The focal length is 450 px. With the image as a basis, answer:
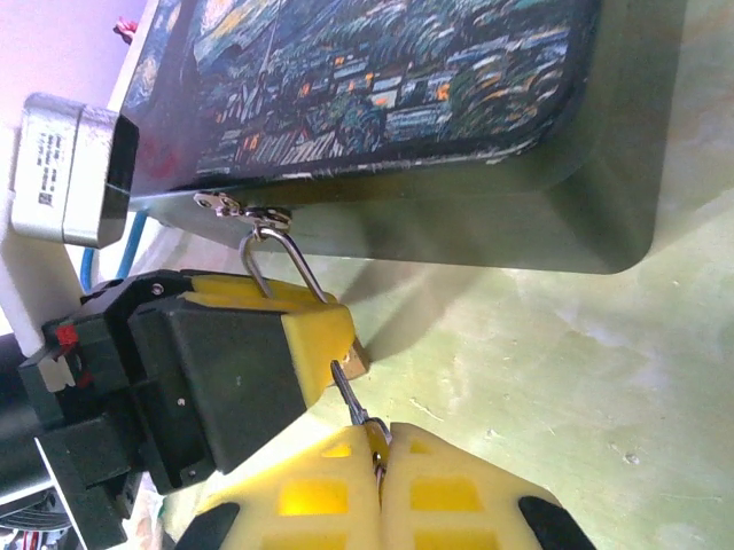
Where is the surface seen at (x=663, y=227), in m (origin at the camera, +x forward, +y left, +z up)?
(0.136, -0.090, 0.015)

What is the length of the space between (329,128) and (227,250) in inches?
7.90

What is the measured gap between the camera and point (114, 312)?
0.137 m

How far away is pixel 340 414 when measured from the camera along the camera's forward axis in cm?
19.7

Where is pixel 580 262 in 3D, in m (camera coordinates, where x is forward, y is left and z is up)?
(0.137, -0.065, 0.004)

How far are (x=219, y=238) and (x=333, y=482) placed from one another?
0.215m

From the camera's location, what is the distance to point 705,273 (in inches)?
4.95

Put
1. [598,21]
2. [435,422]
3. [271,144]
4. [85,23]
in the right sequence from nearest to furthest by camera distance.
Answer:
[598,21]
[271,144]
[435,422]
[85,23]

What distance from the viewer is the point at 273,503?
6.5 centimetres

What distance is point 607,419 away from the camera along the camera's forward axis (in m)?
0.132

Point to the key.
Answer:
[351, 401]

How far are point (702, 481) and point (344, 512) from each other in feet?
0.347

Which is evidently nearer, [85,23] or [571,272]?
[571,272]

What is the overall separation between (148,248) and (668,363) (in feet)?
1.226

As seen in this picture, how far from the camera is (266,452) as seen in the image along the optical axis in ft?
0.721

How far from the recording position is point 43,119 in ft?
0.414

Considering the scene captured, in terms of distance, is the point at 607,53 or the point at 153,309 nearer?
the point at 607,53

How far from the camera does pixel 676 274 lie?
13.0 cm
